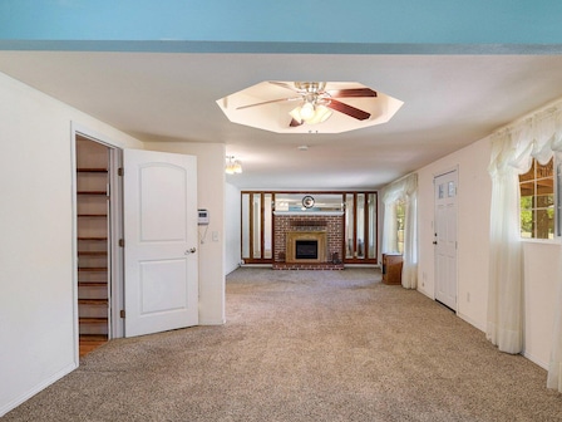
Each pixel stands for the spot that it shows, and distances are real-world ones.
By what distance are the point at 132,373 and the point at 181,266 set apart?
1.35m

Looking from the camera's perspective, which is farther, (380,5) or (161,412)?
(161,412)

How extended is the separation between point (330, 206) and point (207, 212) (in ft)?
18.5

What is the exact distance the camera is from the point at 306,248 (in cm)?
934

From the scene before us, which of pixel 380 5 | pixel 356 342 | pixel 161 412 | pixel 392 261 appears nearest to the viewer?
pixel 380 5

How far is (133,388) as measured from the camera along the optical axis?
2.63 meters

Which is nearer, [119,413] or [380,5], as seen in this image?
[380,5]

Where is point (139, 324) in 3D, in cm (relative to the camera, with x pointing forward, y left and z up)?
(385, 150, -123)

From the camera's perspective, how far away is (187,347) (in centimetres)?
346

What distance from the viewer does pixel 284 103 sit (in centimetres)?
355

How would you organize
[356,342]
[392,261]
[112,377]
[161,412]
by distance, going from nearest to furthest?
[161,412] → [112,377] → [356,342] → [392,261]

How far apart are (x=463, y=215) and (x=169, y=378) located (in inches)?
144

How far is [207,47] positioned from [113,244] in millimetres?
2919

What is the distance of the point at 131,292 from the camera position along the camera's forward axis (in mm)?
3805

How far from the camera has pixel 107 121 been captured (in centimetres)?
340

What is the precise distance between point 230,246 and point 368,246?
3.71 m

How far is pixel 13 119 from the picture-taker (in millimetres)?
2460

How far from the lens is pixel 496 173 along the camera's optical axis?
3119mm

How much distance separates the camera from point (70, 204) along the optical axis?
9.93ft

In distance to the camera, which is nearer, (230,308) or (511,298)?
(511,298)

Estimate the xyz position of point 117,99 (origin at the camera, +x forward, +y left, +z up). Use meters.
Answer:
(2.74, 1.22, 0.84)

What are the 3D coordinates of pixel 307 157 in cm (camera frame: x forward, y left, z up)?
(492, -41, 76)

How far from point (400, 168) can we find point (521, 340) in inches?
137
